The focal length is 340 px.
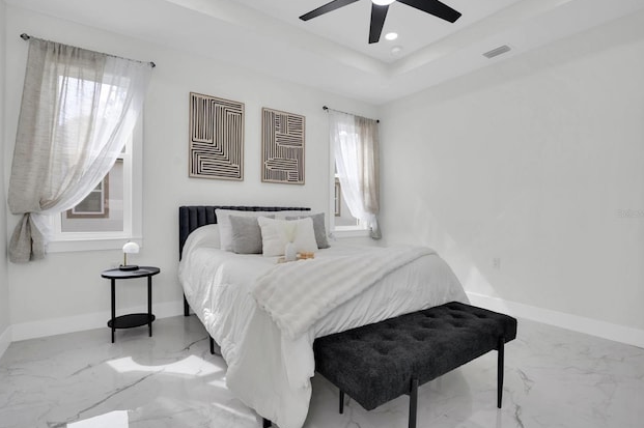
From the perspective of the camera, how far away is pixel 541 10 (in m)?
2.80

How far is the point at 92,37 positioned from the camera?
3005 mm

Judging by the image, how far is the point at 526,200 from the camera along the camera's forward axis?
3.51 metres

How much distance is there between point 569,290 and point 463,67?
8.40 feet

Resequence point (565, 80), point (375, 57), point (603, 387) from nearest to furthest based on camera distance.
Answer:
point (603, 387)
point (565, 80)
point (375, 57)

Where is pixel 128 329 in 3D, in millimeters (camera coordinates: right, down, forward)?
(-1704, 1012, 3004)

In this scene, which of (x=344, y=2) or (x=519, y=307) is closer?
(x=344, y=2)

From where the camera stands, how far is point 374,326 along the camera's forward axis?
1804 mm

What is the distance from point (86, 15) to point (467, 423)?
13.0 ft

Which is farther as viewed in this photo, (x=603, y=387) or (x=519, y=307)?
(x=519, y=307)

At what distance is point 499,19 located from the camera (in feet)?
10.1

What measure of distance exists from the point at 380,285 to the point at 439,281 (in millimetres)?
573

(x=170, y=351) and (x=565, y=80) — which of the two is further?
(x=565, y=80)

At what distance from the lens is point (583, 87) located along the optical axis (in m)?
3.11

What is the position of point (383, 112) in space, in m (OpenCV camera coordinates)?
(0.92, -1.52, 5.11)

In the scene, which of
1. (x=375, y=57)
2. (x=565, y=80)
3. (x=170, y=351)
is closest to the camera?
(x=170, y=351)

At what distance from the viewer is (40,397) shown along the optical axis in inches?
75.6

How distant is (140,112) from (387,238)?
11.5 feet

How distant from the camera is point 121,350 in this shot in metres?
2.56

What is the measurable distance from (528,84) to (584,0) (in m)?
0.92

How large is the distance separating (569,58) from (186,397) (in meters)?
4.17

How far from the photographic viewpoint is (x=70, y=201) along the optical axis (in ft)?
9.32

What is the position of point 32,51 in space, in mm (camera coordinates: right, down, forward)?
(-2290, -1289, 2703)
